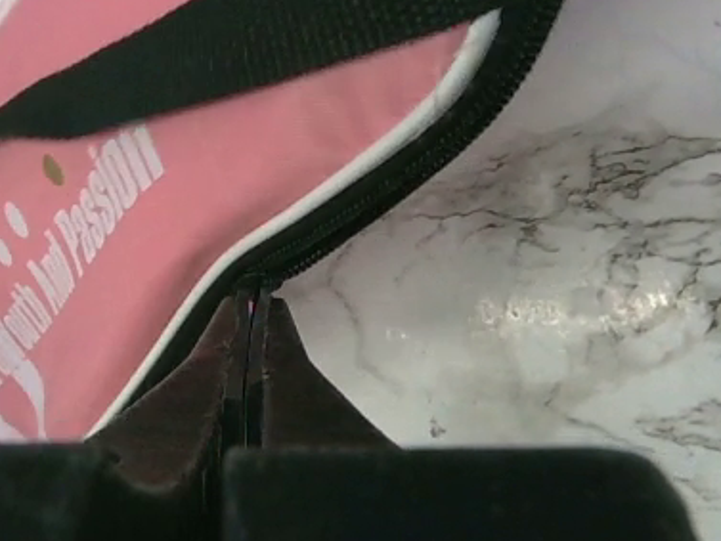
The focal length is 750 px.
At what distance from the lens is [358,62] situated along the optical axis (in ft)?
0.368

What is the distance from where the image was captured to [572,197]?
264 mm

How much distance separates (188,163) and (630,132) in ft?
0.526

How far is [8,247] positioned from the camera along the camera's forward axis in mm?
222

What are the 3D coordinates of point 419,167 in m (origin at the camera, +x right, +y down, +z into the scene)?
(0.009, -0.017, 0.121)

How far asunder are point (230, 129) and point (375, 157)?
0.032 m

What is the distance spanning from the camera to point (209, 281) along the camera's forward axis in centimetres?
15.0

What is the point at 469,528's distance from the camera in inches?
1.31

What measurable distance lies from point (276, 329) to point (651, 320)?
18.0 centimetres

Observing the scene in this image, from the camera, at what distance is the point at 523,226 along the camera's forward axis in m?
0.276

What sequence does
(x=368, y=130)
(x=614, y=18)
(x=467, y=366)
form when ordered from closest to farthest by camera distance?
1. (x=368, y=130)
2. (x=614, y=18)
3. (x=467, y=366)

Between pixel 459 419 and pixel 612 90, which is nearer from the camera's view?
pixel 612 90

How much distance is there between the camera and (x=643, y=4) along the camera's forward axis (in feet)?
0.771

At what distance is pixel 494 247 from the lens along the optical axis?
0.930ft

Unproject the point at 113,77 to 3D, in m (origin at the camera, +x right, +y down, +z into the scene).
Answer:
(-0.050, -0.039, 0.146)

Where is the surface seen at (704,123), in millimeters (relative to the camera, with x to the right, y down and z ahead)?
(105, -45, 237)

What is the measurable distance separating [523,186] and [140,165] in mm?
155

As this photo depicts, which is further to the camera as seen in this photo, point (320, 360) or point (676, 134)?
point (320, 360)

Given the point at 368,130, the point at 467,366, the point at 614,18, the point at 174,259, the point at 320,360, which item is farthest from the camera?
the point at 320,360

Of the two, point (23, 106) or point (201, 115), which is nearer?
point (201, 115)

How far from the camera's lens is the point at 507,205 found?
0.906ft

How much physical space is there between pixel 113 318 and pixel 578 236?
161 millimetres

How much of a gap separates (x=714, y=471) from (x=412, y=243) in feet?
0.423
